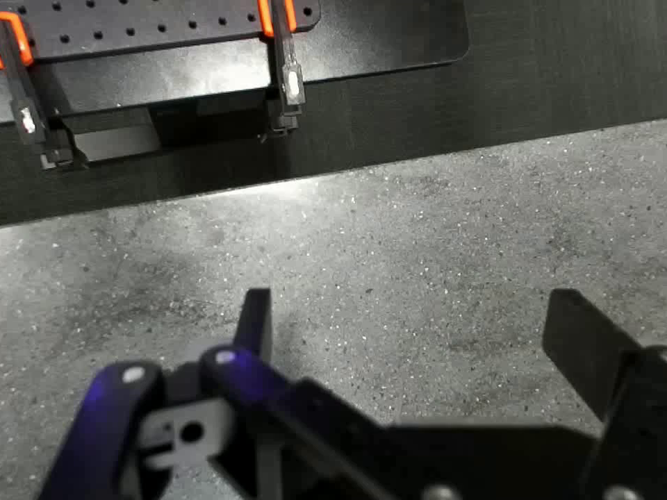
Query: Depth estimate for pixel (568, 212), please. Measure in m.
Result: Approx. 0.48 m
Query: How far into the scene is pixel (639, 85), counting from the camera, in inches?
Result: Approx. 67 in
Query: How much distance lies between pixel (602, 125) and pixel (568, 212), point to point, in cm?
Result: Approx. 141 cm
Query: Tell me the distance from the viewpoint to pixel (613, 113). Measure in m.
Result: Approx. 1.68 m
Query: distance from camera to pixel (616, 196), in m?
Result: Approx. 0.49 m
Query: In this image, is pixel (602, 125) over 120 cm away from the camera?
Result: Yes
